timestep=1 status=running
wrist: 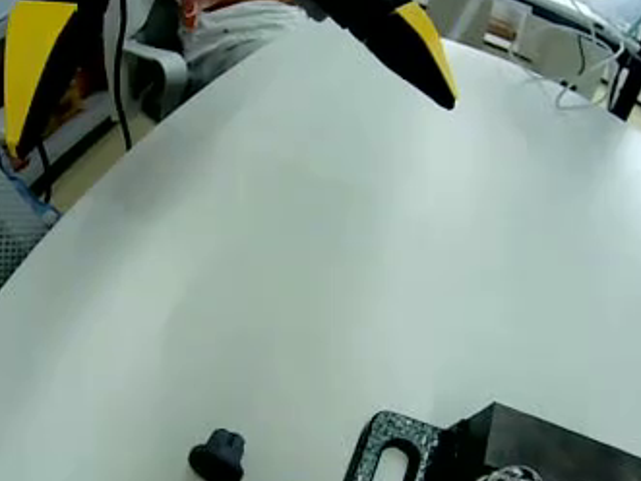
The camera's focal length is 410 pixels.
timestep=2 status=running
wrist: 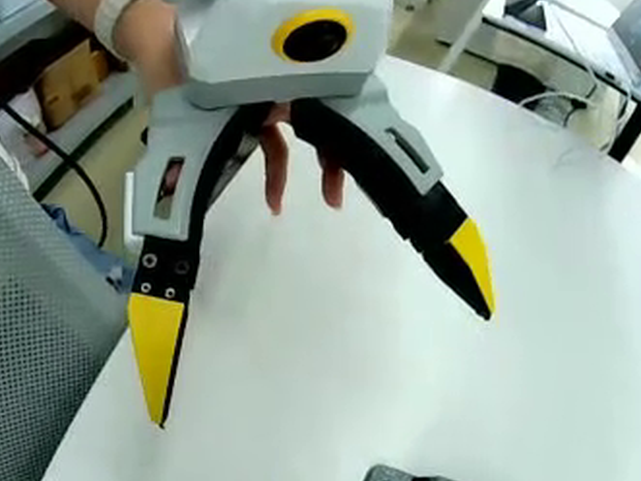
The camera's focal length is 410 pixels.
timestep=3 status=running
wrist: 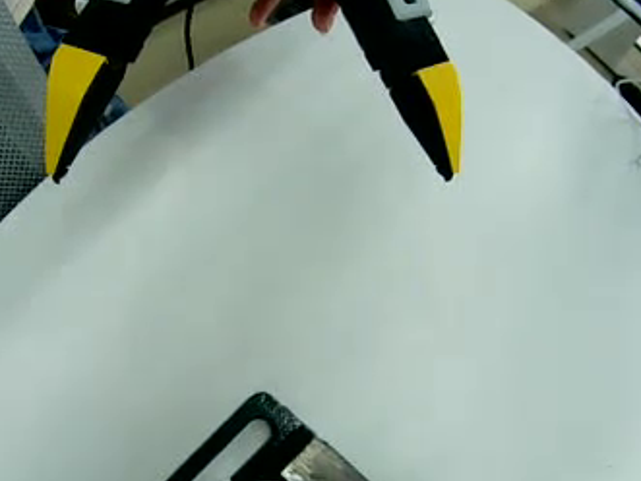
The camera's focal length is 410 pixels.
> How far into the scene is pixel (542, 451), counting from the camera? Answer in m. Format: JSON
{"answer_m": 0.196}
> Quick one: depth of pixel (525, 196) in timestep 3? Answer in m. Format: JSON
{"answer_m": 0.272}
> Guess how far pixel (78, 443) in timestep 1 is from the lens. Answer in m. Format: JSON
{"answer_m": 0.117}
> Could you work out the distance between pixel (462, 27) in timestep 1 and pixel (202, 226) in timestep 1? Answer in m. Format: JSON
{"answer_m": 1.837}
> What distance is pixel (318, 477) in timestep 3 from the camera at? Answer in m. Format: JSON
{"answer_m": 0.135}
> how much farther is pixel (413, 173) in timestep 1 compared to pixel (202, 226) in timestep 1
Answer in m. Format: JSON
{"answer_m": 0.051}
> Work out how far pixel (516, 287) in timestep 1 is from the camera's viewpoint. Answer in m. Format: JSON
{"answer_m": 0.196}
